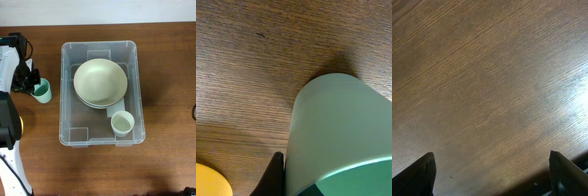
Q: Please determine whether pixel (380, 14) is closer to the camera than the cup @ (353, 130).
A: no
Q: Compared with pixel (213, 49), is pixel (231, 174) farther from the camera?
A: yes
Q: What depth does the camera see pixel (383, 87) at? No need to be exact.
A: 134 mm
Q: So how far away from us is pixel (328, 148) in this picture? No need to be exact.
A: 67 mm
Q: Which is the more distant of pixel (356, 48) and pixel (222, 183)?
A: pixel (222, 183)
